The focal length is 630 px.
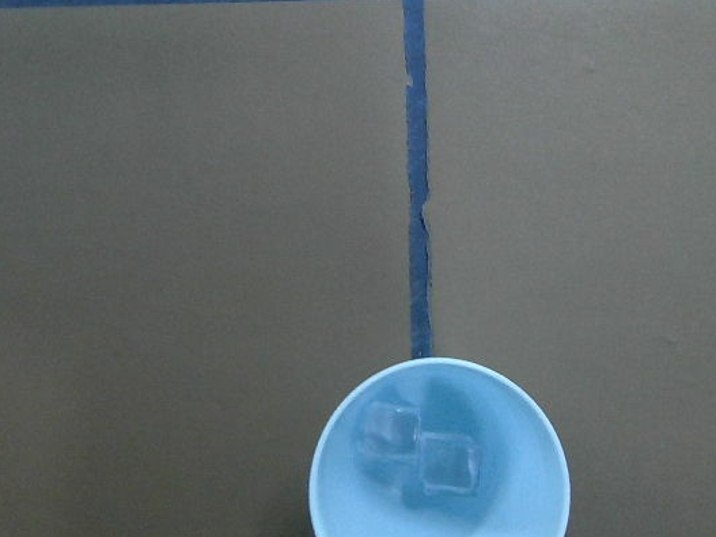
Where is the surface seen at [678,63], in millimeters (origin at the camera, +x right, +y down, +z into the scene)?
(146, -93, 277)

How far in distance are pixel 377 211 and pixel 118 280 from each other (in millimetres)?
117

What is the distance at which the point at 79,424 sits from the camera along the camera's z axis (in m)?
0.276

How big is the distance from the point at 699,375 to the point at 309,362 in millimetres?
168

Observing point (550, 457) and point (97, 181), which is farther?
point (97, 181)

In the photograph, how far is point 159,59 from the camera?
28.6cm

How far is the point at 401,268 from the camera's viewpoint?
0.276 meters

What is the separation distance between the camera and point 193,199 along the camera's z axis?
0.281 metres

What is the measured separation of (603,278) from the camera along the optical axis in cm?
27.2

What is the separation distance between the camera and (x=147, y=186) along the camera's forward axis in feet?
0.926

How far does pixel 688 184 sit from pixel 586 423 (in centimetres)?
11.5

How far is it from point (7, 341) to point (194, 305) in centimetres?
8.3

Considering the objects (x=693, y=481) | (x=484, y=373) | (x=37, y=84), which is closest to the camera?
(x=484, y=373)

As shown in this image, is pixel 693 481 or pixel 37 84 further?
pixel 37 84

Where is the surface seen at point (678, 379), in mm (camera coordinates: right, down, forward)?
(138, 48, 268)

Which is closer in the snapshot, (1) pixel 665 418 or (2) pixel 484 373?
(2) pixel 484 373

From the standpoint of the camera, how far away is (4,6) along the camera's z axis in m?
0.291

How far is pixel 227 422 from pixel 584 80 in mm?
219

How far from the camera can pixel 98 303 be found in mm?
279

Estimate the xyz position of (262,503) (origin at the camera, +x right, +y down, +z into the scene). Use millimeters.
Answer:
(-40, 99, 270)

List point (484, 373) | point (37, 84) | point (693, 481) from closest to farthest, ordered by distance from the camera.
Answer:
point (484, 373) → point (693, 481) → point (37, 84)

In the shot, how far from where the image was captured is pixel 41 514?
0.898ft

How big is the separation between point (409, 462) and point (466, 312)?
0.221 ft
